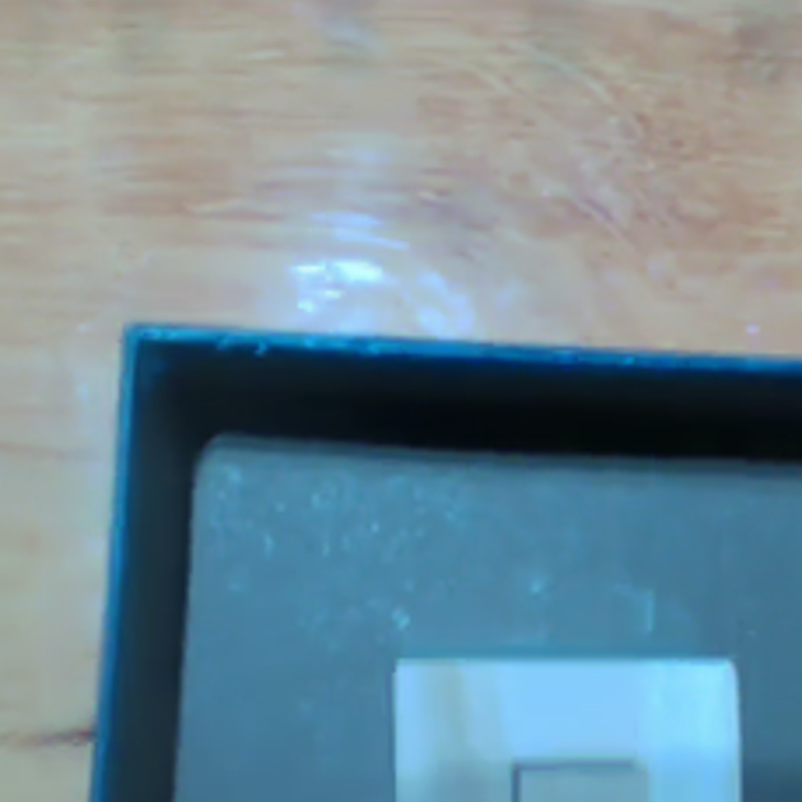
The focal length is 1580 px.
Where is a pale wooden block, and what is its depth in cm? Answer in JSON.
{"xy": [569, 751], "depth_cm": 26.1}
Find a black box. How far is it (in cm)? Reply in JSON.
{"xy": [404, 499], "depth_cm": 33.0}
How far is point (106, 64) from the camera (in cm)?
34.6
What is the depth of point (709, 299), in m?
0.340
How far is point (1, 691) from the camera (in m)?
0.334
